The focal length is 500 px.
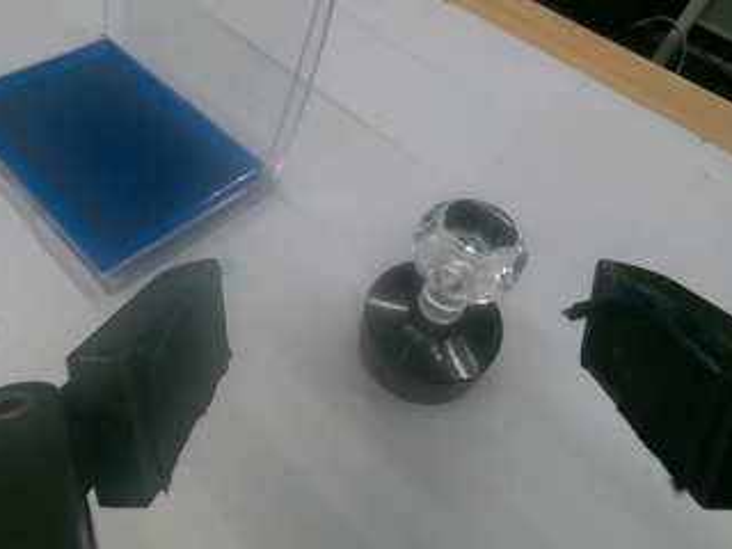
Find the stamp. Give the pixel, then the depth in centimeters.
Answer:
(438, 319), 17.4 centimeters

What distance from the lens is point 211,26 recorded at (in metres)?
0.315

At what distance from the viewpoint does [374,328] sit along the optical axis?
0.184 metres

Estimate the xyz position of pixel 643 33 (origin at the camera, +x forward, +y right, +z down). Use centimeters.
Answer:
(149.3, 83.9, -73.0)

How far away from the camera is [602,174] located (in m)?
0.278

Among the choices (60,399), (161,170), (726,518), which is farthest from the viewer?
(161,170)

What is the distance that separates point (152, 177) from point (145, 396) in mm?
176

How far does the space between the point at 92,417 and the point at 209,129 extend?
19.9cm

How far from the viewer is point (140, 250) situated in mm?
198

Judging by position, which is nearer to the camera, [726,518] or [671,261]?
[726,518]

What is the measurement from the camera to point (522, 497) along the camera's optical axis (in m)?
0.176

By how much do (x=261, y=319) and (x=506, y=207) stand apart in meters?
0.136

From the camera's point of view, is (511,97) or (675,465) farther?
(511,97)

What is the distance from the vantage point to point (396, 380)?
0.182m

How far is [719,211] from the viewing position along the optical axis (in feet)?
0.896

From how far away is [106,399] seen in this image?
0.212 ft

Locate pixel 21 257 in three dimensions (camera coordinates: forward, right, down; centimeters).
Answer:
(20.6, -14.4, -0.7)

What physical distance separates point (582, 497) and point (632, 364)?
0.393ft
